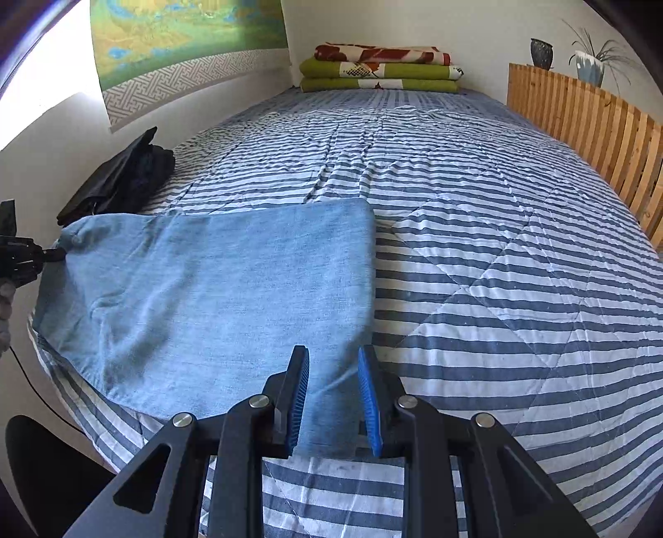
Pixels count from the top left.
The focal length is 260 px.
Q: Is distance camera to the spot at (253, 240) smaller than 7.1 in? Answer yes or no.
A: no
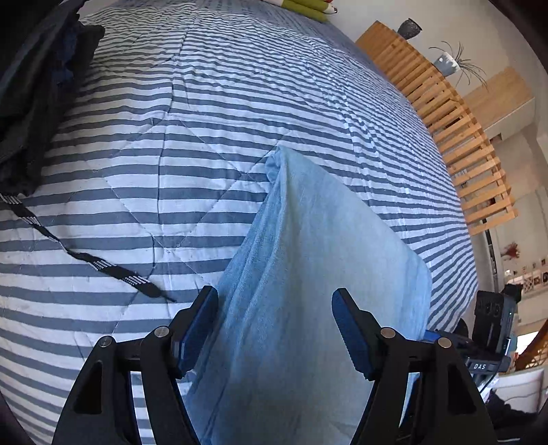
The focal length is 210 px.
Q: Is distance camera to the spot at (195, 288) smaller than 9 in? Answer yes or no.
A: yes
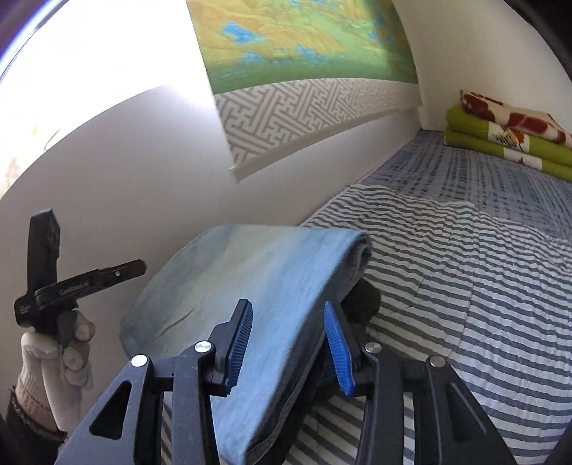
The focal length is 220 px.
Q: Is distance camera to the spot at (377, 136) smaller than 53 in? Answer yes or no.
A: yes
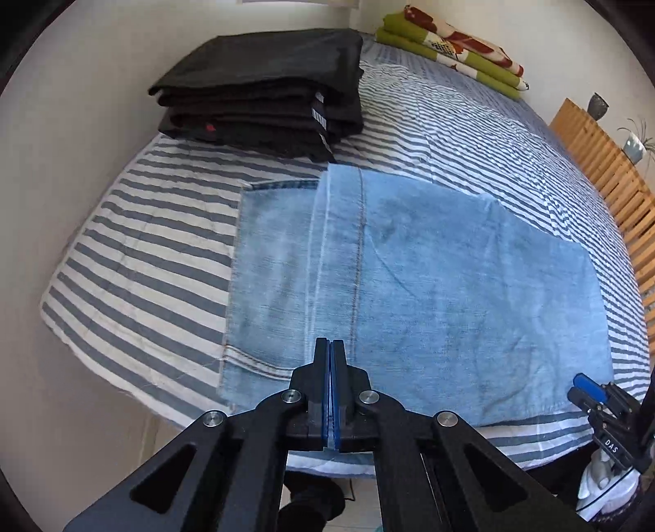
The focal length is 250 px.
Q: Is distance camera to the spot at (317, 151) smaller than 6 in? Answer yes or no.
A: no
